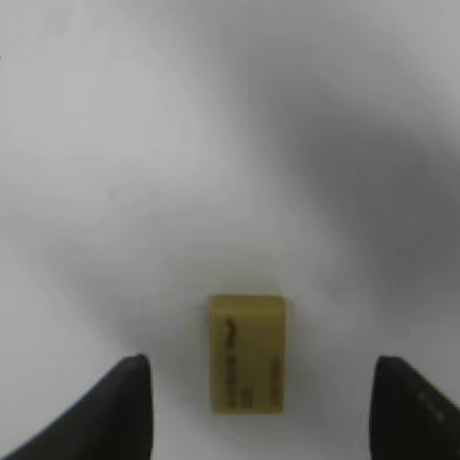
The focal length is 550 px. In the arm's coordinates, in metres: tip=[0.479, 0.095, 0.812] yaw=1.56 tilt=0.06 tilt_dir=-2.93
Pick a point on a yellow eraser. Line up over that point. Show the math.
Yellow eraser: at (249, 355)
Going straight down, the gripper lands at: (258, 332)
Error right in the picture ≈ -0.002 m
Error up in the picture ≈ -0.006 m
Picture right, in the arm's axes = (cos(yaw), sin(yaw)) = (cos(1.56), sin(1.56)) = (0.011, 1.000)
Picture up, in the arm's axes = (-sin(yaw), cos(yaw)) = (-1.000, 0.011)
Move = error right * picture right + error up * picture up = -0.002 * (0.011, 1.000) + (-0.006) * (-1.000, 0.011) = (0.006, -0.002) m
Goal = tip + move = (0.479, 0.095) + (0.006, -0.002) = (0.485, 0.093) m
Distance to move = sqrt(0.006^2 + (-0.002)^2) = 0.006 m
Lined up to begin with (within 0.02 m)? 0.006 < 0.02, so yes
